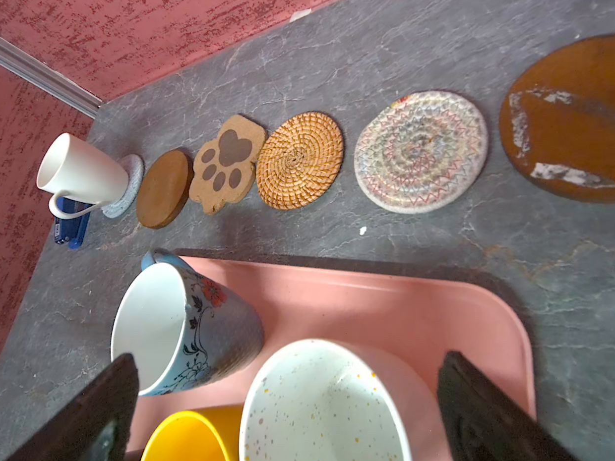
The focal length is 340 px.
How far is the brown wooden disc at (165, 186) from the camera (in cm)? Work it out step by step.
Physical span ≈ 11.1 cm
Opposite edges: (151, 228), (178, 148)
Span in pixels = √((178 − 151)² + (228 − 148)²) = 84 px
Distance from the camera = focal length × physical span / span in pixels = 340 × 11.1 / 84 = 44.9 cm
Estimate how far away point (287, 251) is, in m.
0.323
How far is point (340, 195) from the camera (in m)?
0.313
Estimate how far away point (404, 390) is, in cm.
16.4
